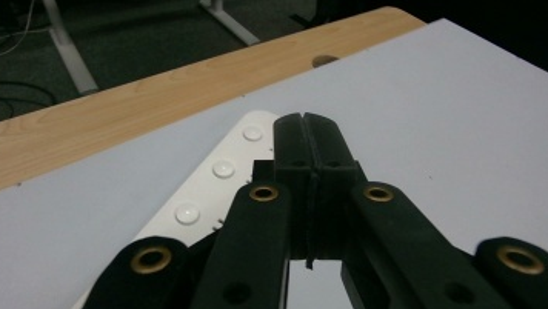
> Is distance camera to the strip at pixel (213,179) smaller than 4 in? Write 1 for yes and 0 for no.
0
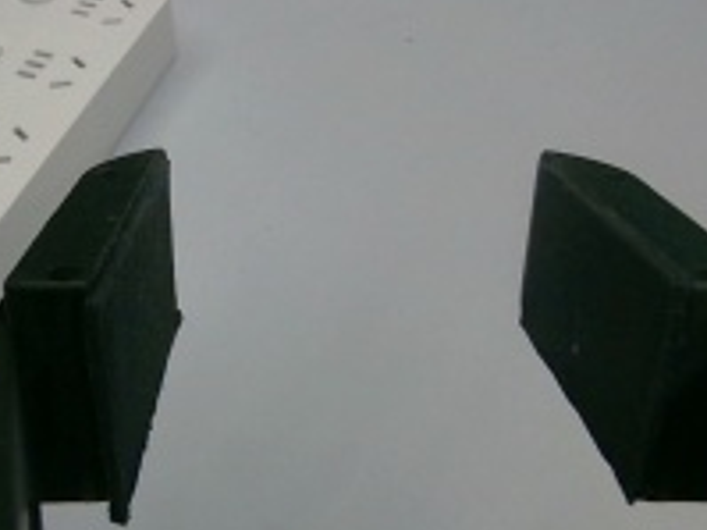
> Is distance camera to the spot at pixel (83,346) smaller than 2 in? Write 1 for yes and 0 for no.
0
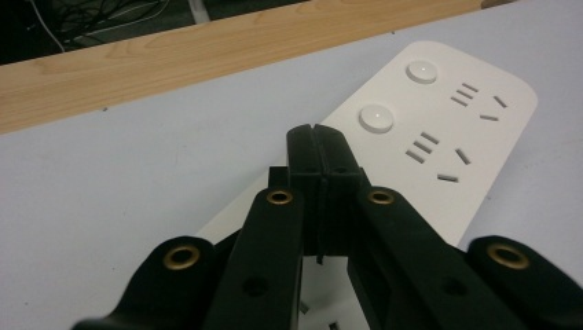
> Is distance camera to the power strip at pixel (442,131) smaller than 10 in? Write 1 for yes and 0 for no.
1
